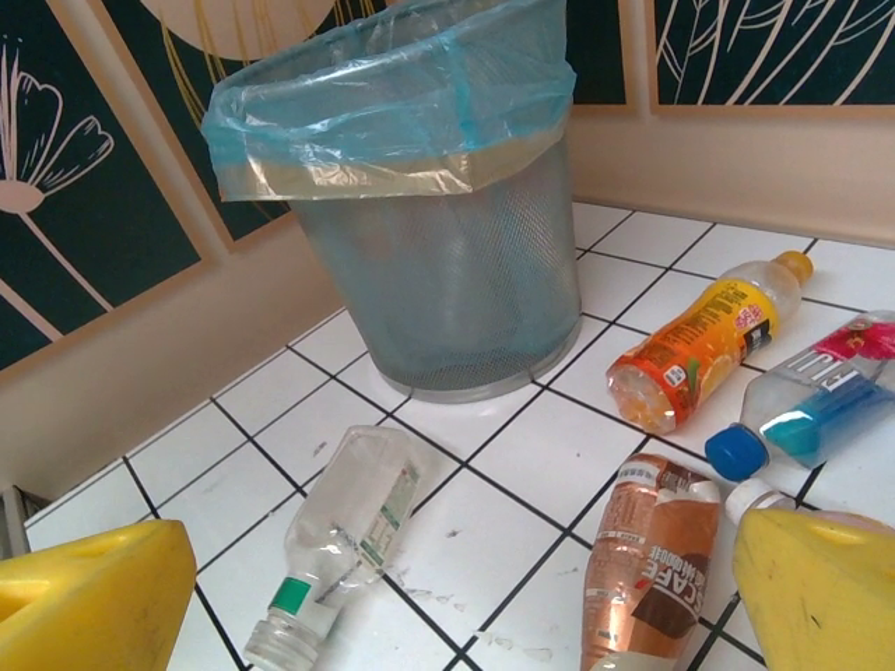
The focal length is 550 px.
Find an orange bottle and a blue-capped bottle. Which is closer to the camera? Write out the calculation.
Orange bottle: pixel (699, 344), depth: about 38.3 cm
Blue-capped bottle: pixel (818, 390), depth: about 32.9 cm
Compare the depths: 32.9 < 38.3
Answer: blue-capped bottle
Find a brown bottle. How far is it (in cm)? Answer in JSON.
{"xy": [650, 558], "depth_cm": 27.5}
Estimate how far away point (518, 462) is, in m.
0.418
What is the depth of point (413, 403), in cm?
50.3
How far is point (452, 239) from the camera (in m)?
0.376
